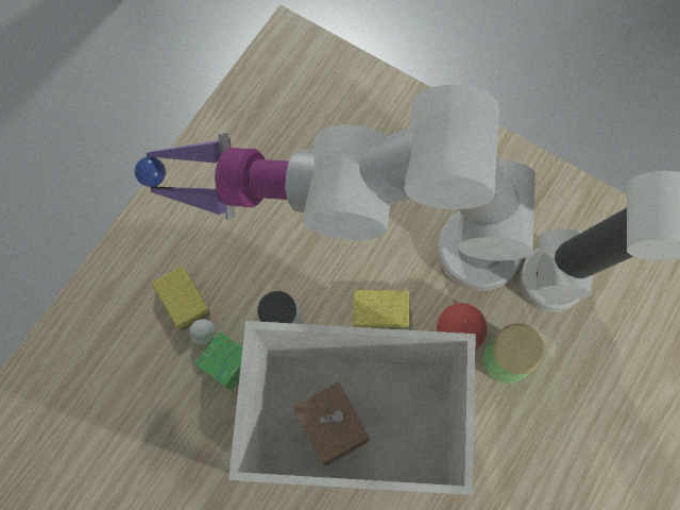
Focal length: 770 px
quick q: the ball @ (202,332) under 200cm from the cam? (Y/N)

Y.

Say whether the jar @ (278,308) is located less than 200cm from the camera that shot this. (Y/N)

Y.

Where along the depth axis is the sponge @ (381,308), counting from the camera, in cm? Just the number.

120.9

What distance is the spot at pixel (642,196) from the camera at, in cm? Just the number.

91.0

Give me the depth of the spot at pixel (388,425). In cm, please. Just the number.

117.9

Which sits in front relative to the camera, the spot at pixel (317,447) or the spot at pixel (372,206)?

spot at pixel (372,206)

I want to know how far the spot at pixel (476,121) is from the camera. In cm, please. Just the number.

86.2

How far does the spot at pixel (329,354) lie from the point of view of this shot, in cm? Just the number.

116.1

